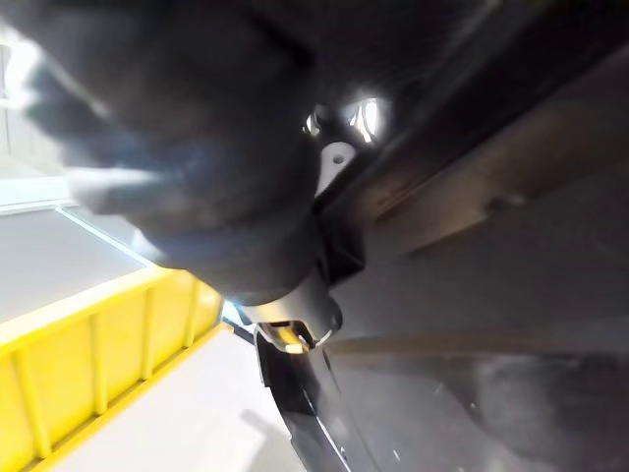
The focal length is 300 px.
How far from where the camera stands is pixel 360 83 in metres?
0.067

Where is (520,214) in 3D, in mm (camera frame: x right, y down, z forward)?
(56, -9, 78)

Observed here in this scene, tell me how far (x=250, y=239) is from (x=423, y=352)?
0.086 m

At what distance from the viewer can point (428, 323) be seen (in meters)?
0.110

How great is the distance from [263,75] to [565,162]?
0.066 meters

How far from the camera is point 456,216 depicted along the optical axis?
89 mm

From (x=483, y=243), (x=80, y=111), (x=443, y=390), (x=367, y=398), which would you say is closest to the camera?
(x=80, y=111)

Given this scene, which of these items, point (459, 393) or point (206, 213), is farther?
point (459, 393)

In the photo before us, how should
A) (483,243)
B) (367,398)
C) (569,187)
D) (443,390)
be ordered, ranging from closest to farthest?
(569,187) → (483,243) → (443,390) → (367,398)

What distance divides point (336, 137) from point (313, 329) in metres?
0.071

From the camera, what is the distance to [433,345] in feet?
0.365

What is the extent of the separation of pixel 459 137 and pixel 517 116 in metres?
0.012

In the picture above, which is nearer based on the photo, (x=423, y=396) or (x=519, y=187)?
(x=519, y=187)

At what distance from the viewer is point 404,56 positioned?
0.203 ft

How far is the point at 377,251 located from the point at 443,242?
2.2 cm

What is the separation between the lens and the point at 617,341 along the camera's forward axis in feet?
0.237

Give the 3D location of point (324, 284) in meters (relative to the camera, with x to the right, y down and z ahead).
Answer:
(0.006, 0.013, 0.108)

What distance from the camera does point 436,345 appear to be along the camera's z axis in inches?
4.34

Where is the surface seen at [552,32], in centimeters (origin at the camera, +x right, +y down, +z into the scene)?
(4.3, -3.8, 5.1)

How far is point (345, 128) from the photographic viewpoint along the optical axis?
0.108 m

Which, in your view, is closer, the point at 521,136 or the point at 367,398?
the point at 521,136

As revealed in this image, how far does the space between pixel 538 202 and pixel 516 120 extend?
2.1 centimetres

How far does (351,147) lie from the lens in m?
0.110
